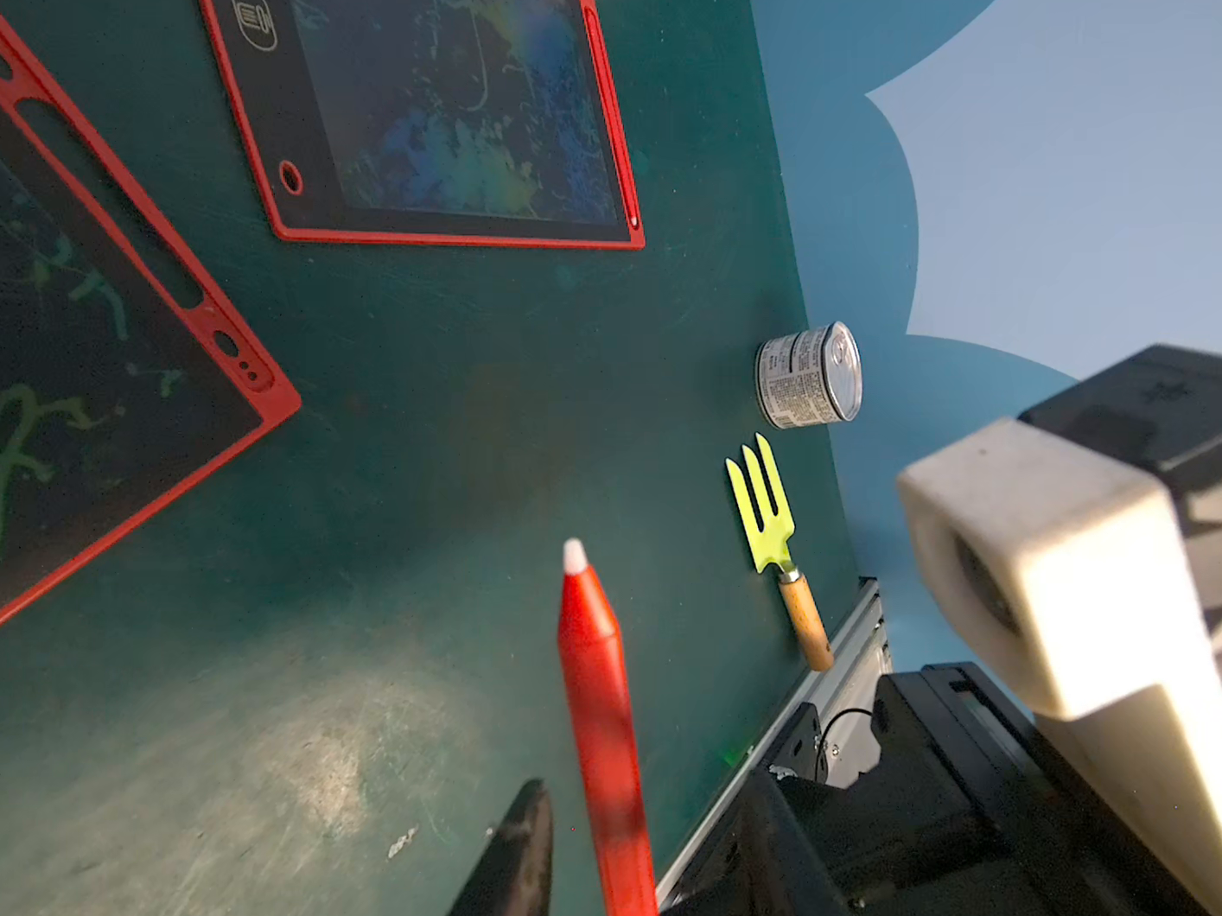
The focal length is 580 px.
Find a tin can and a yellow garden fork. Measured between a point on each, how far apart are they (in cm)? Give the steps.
Tin can: at (811, 361), depth: about 43.7 cm
Yellow garden fork: at (771, 537), depth: about 46.0 cm
Difference in the image plane: about 13.0 cm
Depth difference = 46.0 - 43.7 = 2.3 cm
Total distance = sqrt(difference in the image plane^2 + depth difference^2) = sqrt(13.0^2 + 2.3^2) = 13.2 cm
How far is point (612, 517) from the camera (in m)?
0.330
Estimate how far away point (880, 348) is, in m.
0.571
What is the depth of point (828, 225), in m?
0.560
